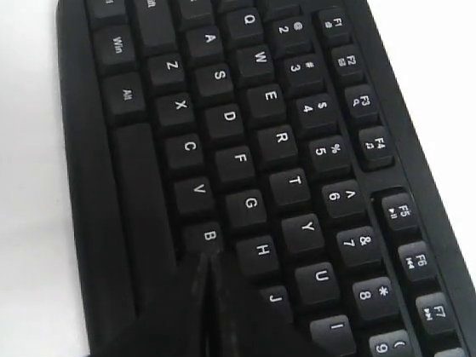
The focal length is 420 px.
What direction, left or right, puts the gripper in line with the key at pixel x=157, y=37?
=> left
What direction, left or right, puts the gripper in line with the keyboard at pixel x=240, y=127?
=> right
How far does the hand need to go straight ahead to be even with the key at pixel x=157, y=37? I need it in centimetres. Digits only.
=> 9.4
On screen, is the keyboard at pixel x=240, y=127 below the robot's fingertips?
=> no
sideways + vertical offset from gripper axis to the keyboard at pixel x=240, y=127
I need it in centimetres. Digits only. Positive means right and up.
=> [1.5, 3.6]
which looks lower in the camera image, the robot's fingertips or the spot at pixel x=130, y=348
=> the spot at pixel x=130, y=348
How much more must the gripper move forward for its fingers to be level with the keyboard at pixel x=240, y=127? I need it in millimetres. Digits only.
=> 69
